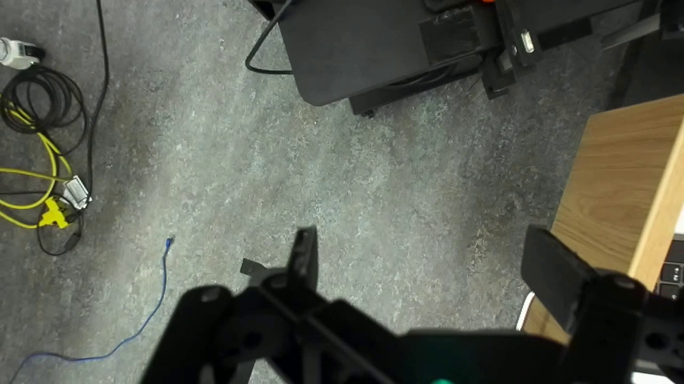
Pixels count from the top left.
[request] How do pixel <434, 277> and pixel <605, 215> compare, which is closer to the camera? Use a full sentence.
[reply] Weighing pixel <434, 277> against pixel <605, 215> for camera distance, the nearer is pixel <605, 215>.
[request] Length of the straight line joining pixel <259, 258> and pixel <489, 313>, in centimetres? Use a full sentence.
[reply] The distance from pixel <259, 258> to pixel <489, 313> is 69.7 cm.
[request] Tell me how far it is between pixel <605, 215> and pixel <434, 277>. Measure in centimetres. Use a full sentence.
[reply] The 3D distance between pixel <605, 215> and pixel <434, 277> comes to 84.3 cm.
